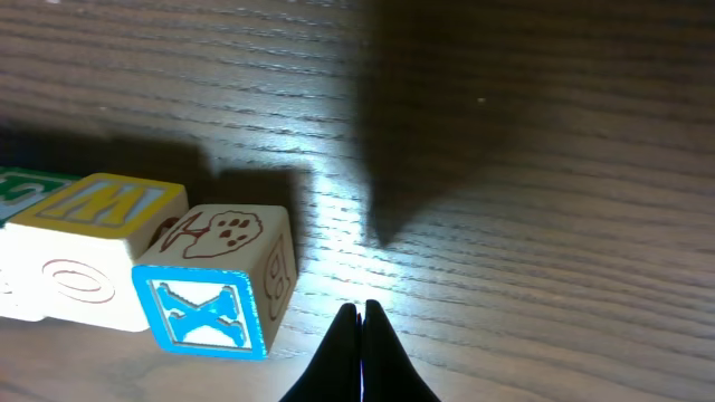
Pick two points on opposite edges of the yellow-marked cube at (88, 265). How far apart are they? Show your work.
Physical span ≈ 4.2 cm
Opposite edges: (79, 322), (103, 173)
Span in pixels = sqrt((103 - 79)^2 + (322 - 173)^2) = 151 px
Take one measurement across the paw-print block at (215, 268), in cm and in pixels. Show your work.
Physical span ≈ 4.1 cm
Opposite edges: (215, 204), (215, 356)
Span in pixels = 356 - 204 = 152 px
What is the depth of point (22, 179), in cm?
10.5
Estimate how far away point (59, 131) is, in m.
0.104
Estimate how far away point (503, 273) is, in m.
0.107
